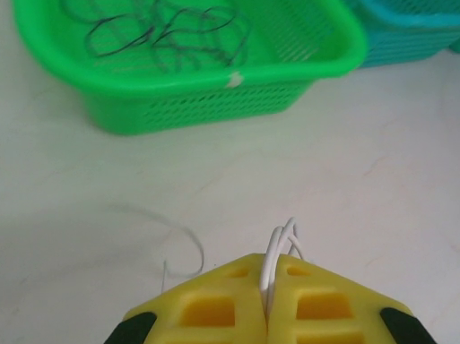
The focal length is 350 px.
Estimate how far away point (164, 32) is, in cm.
36.9
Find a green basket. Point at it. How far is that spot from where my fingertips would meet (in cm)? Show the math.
Where the fingertips would meet: pixel (269, 273), depth ≈ 9.4 cm
Green basket: pixel (303, 38), depth ≈ 36.1 cm
Ahead = object depth - fingertip depth = 36.1 - 9.4 = 26.7 cm
Right of the fingertips ≈ 4.0 cm
Down from the fingertips ≈ -14.0 cm
Straight-line distance = √(ahead² + right² + down²) = √(26.7² + 4.0² + (-14.0)²) = 30.4 cm
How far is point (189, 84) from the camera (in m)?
0.21
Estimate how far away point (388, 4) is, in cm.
57.9
